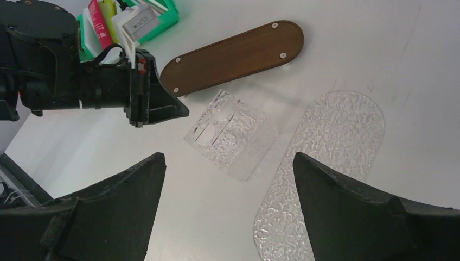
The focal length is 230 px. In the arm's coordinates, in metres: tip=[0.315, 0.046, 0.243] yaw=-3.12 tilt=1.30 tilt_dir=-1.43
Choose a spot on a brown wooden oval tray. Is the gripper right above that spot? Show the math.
Brown wooden oval tray: pixel (238, 54)
Spot straight below the gripper: (290, 197)
Gap right in the picture ≈ -0.070 m
Gap up in the picture ≈ 0.269 m
Picture right, in the arm's axes = (cos(yaw), sin(yaw)) = (cos(-3.12), sin(-3.12)) = (-1.000, -0.022)
Picture up, in the arm's axes = (-sin(yaw), cos(yaw)) = (0.022, -1.000)
Move = gap right × picture right + gap up × picture up = -0.070 × (-1.000, -0.022) + 0.269 × (0.022, -1.000) = (0.076, -0.267) m
New position = tip + move = (0.315, 0.046) + (0.076, -0.267) = (0.391, -0.221) m
Distance to move = √(0.076² + (-0.267)²) = 0.278 m
Lined up (within 0.02 m)? 0.278 ≥ 0.02, so no
